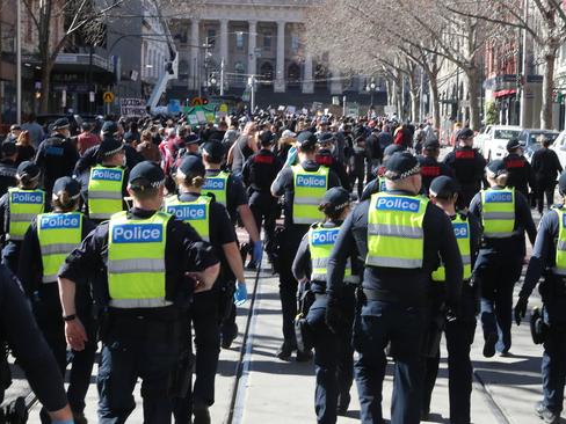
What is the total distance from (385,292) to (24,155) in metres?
9.05

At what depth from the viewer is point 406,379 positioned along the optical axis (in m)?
6.48

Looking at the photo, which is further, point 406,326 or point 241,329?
point 241,329

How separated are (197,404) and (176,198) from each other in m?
1.48

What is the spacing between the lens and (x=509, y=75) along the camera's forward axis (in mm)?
59548

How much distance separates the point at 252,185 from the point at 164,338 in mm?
7879

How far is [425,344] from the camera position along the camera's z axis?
6.53 m

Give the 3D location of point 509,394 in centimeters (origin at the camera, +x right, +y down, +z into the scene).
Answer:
(179, 144, 875)

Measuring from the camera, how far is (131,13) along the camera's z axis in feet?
242

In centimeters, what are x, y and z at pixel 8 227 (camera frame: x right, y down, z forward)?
(-222, 13, 888)

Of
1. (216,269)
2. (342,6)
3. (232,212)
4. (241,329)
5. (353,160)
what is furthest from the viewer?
(342,6)

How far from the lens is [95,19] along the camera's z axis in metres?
39.0

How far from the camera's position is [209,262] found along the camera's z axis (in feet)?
19.0

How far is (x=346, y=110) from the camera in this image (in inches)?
3100

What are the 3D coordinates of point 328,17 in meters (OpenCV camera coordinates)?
(2.93, -12.43, 70.65)

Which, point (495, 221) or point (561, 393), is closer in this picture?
point (561, 393)

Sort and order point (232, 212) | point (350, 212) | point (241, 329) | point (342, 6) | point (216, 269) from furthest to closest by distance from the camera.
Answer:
point (342, 6) → point (241, 329) → point (232, 212) → point (350, 212) → point (216, 269)

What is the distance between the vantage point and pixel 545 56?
33.9 meters

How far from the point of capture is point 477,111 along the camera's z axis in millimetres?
51159

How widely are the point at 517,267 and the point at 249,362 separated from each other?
8.25ft

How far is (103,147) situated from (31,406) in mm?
3115

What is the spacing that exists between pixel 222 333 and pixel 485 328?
2.28 metres
